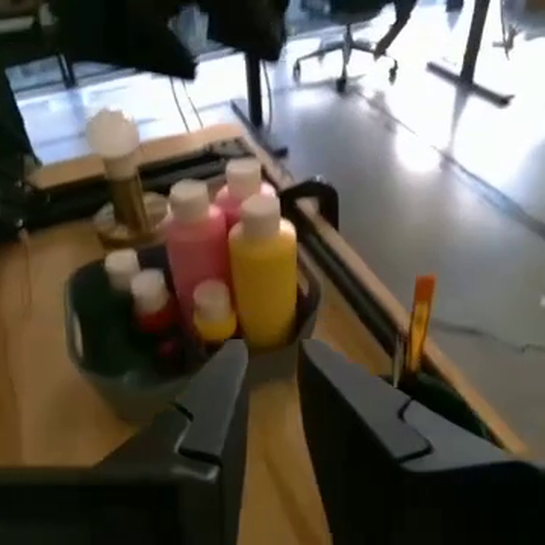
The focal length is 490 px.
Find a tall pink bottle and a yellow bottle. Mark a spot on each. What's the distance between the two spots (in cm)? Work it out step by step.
Tall pink bottle: at (242, 171), depth ≈ 37.6 cm
Yellow bottle: at (262, 241), depth ≈ 34.5 cm
Gap in the image plane ≈ 5.7 cm
Depth gap = 37.6 − 34.5 = 3.1 cm
Total distance = √(gap in the image plane² + depth gap²) = √(5.7² + 3.1²) = 6.5 cm
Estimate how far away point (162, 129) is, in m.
2.737
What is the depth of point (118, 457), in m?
0.060
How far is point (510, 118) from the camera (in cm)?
256.7
